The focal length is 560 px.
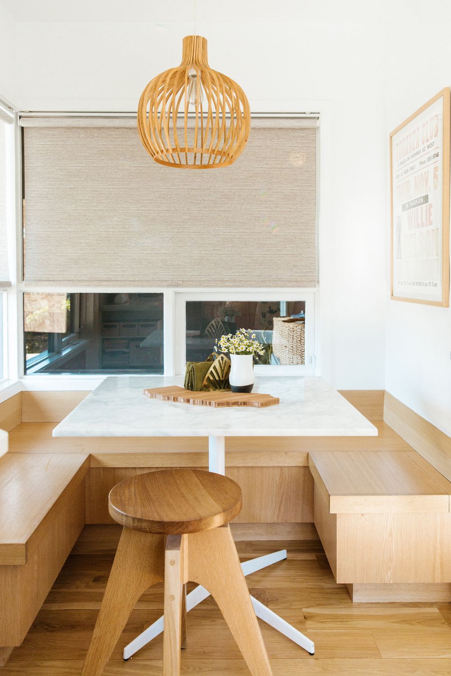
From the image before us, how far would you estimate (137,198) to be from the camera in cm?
300

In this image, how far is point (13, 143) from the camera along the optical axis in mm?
2973

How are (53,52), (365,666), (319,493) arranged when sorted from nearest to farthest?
(365,666)
(319,493)
(53,52)

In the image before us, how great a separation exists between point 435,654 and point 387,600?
309 mm

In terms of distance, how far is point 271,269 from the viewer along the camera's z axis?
3023 mm

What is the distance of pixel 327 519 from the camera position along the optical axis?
2166 mm

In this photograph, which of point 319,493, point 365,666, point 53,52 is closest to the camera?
point 365,666

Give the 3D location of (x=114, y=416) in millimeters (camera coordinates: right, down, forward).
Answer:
(-369, 260, 1855)

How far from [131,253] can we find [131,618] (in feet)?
5.89

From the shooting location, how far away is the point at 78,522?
2.41 meters

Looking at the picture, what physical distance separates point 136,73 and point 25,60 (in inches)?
23.1

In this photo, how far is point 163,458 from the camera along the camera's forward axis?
2469 millimetres

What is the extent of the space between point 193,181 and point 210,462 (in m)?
1.60

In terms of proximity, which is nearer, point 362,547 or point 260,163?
point 362,547

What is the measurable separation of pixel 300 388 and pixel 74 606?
1.21 metres

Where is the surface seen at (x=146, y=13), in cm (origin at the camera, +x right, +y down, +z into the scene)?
(-40, -165, 283)

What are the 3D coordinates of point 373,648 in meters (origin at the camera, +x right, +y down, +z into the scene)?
(0.48, 1.00, 1.79)

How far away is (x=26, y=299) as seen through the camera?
3115mm

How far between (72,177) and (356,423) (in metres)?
2.08

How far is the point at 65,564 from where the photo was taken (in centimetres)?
232

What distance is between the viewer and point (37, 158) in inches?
118

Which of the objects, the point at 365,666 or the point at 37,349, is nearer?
the point at 365,666

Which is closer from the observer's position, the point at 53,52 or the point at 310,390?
the point at 310,390
